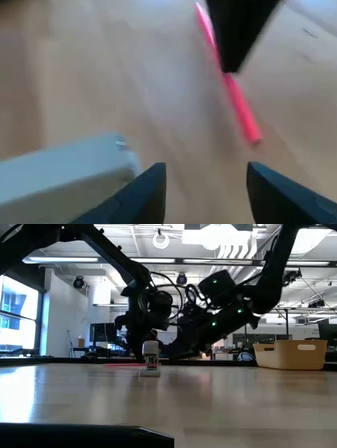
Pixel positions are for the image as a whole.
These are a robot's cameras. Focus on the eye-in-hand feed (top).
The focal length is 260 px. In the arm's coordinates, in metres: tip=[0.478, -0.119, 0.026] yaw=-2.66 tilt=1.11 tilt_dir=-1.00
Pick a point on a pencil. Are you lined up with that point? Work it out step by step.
Pencil: pixel (235, 103)
Spot straight below the gripper: (217, 206)
Offset right in the image: about 0.018 m
Offset up in the image: about 0.069 m
Image right, in the arm's axes = (cos(yaw), sin(yaw)) = (cos(-2.66), sin(-2.66)) = (-0.886, -0.463)
Image up, in the arm's axes = (-sin(yaw), cos(yaw)) = (0.463, -0.886)
Move = offset right * image right + offset up * image up = 0.018 * (-0.886, -0.463) + 0.069 * (0.463, -0.886) = (0.016, -0.069) m
New position = tip + move = (0.478, -0.119) + (0.016, -0.069) = (0.494, -0.188) m
Distance to move = sqrt(0.016^2 + (-0.069)^2) = 0.071 m
Lined up (within 0.02 m)? 0.071 >= 0.02, so no
